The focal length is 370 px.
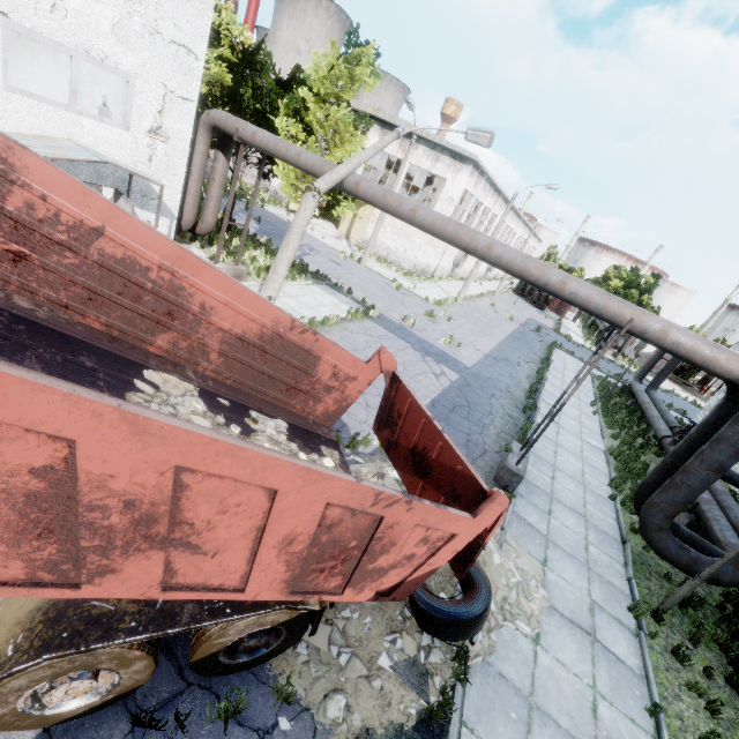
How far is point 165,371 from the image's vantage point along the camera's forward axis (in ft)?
15.0

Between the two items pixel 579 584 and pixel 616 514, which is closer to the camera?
pixel 579 584

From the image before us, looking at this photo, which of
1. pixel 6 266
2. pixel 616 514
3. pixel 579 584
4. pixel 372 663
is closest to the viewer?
pixel 6 266

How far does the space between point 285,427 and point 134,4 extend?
11335 mm

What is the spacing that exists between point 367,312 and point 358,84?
29.2ft

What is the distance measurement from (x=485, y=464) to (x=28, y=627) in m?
9.74

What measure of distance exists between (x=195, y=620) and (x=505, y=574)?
568 cm

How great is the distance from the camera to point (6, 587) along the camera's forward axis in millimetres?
2043

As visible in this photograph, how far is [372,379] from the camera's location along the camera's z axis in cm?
639

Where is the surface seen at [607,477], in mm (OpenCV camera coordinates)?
(8515, 3856, 13195)

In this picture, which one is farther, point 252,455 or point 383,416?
point 383,416

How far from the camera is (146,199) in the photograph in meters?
11.7

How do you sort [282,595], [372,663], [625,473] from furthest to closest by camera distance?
[625,473]
[372,663]
[282,595]

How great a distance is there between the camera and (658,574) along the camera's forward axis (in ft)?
30.9

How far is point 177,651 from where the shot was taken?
4266 millimetres

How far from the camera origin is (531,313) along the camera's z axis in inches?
1757

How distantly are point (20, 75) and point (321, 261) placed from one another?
15.1m

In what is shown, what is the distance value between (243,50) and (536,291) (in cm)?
5025

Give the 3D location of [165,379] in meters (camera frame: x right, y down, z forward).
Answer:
(-2.41, 0.12, 4.38)

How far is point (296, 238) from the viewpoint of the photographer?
9773 millimetres

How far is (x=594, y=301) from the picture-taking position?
8.13 metres

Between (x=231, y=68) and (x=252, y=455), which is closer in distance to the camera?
(x=252, y=455)

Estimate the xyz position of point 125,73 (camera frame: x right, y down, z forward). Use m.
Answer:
(-6.36, -7.71, 9.62)
